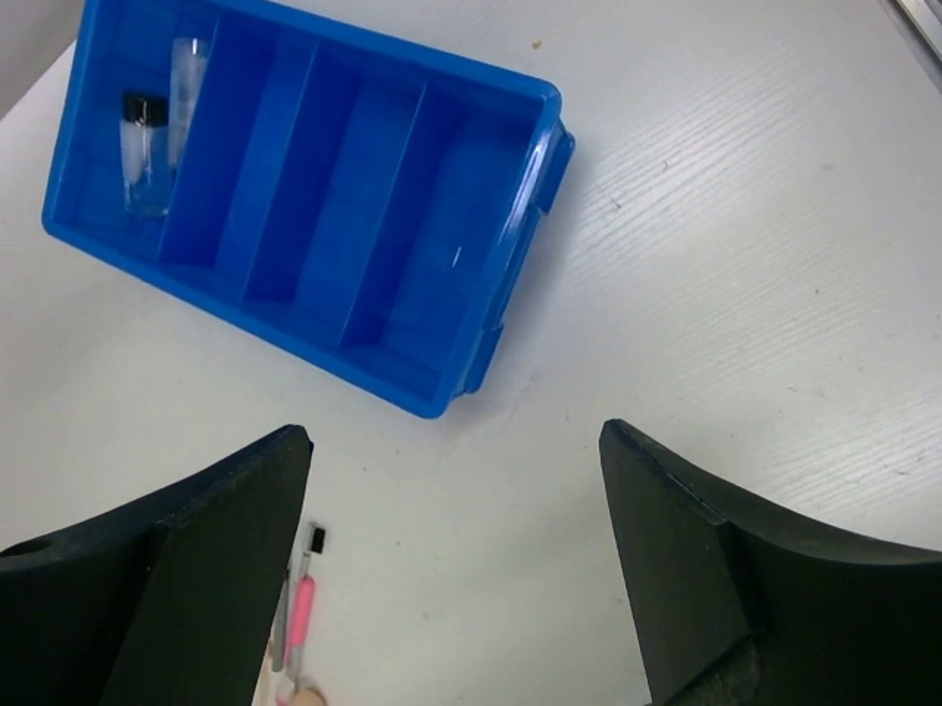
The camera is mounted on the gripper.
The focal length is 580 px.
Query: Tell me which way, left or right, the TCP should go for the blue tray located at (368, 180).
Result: left
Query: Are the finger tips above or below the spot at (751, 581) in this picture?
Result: Above.
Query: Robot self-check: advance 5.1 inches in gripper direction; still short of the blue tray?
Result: Yes.
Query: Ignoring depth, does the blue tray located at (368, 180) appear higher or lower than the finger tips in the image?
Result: Higher.
